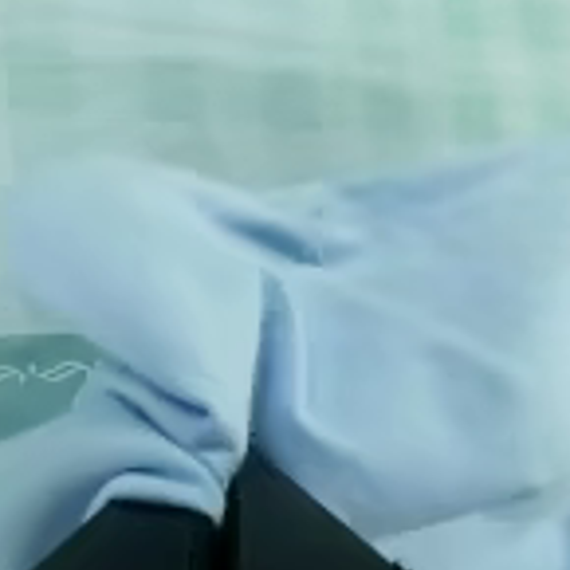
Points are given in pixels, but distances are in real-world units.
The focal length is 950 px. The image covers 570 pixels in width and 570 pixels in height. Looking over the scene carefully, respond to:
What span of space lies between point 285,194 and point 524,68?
0.243m

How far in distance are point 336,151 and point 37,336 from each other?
22.7 centimetres

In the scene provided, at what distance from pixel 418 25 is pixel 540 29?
11.5 cm

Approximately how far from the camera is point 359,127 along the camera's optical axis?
0.597 m

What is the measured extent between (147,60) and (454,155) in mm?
222

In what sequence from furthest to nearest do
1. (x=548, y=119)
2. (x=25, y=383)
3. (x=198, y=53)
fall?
1. (x=548, y=119)
2. (x=198, y=53)
3. (x=25, y=383)

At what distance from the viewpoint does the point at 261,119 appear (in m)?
0.557

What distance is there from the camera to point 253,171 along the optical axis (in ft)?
1.786

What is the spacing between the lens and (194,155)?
1.725 ft

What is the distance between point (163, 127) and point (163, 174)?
1.09 inches

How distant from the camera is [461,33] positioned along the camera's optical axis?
2.198ft

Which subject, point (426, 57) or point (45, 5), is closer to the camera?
point (45, 5)

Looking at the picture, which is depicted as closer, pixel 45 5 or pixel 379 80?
pixel 45 5

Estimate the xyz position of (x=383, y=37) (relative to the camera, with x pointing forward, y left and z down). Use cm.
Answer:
(62.9, -6.4, -16.2)

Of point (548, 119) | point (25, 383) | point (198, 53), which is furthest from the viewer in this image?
point (548, 119)

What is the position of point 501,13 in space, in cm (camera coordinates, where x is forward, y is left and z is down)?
(69.2, -15.3, -19.3)

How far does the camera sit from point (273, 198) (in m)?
0.546

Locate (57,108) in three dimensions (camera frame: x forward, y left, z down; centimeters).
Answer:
(48.8, 11.8, -9.2)

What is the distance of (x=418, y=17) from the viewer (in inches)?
25.68

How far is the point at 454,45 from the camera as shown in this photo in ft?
2.177

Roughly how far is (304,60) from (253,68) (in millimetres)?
40

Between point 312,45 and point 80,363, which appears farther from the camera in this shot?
point 312,45

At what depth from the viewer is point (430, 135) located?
2.064 ft
